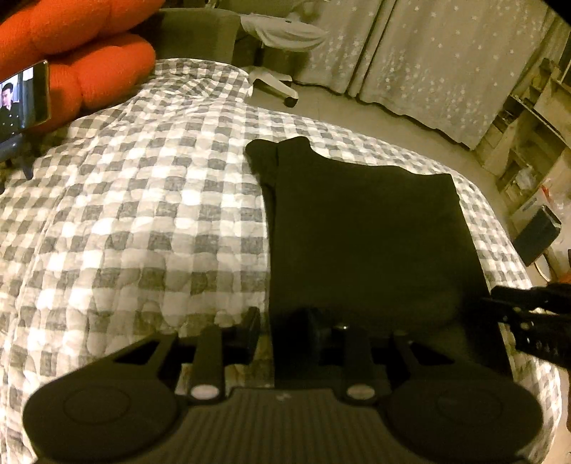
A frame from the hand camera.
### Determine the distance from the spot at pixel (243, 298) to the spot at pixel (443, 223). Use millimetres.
About 233 mm

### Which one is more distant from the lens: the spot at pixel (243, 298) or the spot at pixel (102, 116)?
The spot at pixel (102, 116)

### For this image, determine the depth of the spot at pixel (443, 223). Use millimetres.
About 260 mm

